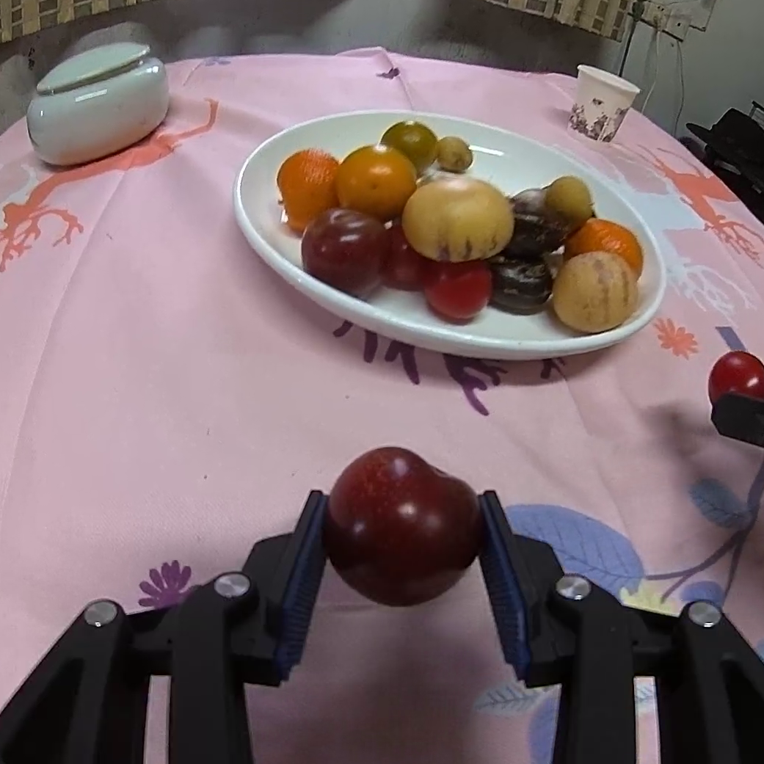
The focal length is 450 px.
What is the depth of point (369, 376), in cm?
19.2
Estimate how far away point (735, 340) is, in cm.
25.5
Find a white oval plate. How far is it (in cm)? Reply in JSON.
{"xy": [269, 213], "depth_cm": 22.5}
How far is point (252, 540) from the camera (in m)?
0.14
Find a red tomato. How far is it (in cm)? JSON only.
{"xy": [739, 375], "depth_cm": 14.7}
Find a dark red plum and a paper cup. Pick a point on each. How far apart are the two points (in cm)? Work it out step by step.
Dark red plum: at (401, 522), depth ≈ 9.6 cm
Paper cup: at (603, 103), depth ≈ 37.0 cm
Offset in the image plane ≈ 38.8 cm
Depth offset = 37.0 - 9.6 = 27.4 cm
Total distance = sqrt(offset in the image plane^2 + depth offset^2) = sqrt(38.8^2 + 27.4^2) = 47.5 cm
